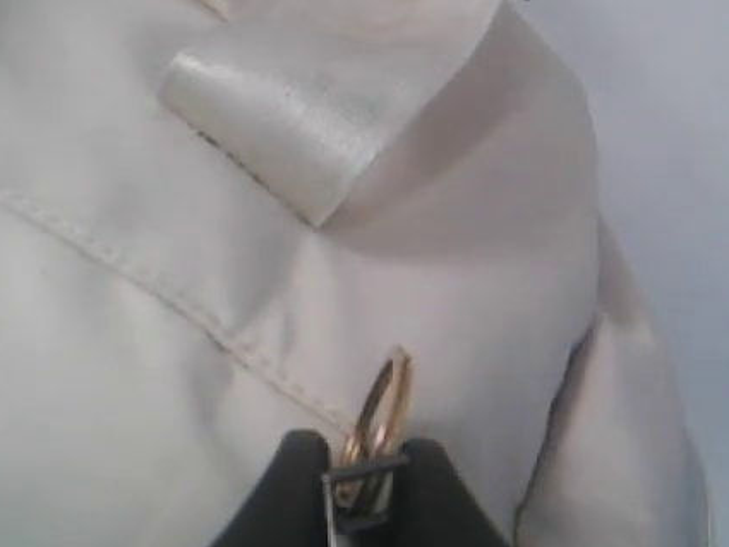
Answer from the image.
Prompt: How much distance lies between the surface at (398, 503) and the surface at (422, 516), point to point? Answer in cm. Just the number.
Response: 1.0

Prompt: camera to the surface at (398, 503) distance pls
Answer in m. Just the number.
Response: 0.104

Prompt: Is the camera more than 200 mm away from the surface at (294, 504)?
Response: No.

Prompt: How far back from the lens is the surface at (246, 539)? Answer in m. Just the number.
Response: 0.087

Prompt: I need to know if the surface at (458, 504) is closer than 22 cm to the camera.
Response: Yes.

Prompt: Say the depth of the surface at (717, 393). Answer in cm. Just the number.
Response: 31.9

